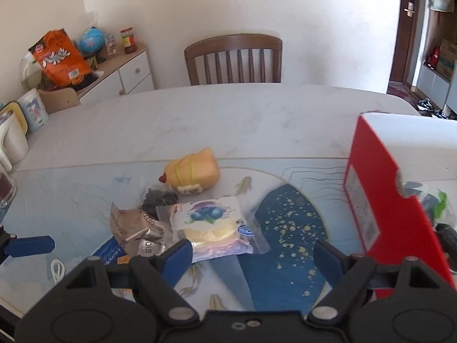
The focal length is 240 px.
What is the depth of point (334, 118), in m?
0.43
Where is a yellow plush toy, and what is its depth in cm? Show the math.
Position in the image: (193, 173)
Edge pixels: (167, 183), (217, 164)
Size in pixels = sqrt((217 - 167)^2 + (183 - 164)^2) = 53 px
True size ≈ 6.7 cm
Distance from the camera = focal length * true size / size in pixels = 240 * 6.7 / 53 = 30.3 cm
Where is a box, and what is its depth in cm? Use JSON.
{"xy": [447, 160], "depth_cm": 27.3}
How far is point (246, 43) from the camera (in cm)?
96.5
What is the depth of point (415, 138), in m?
0.25
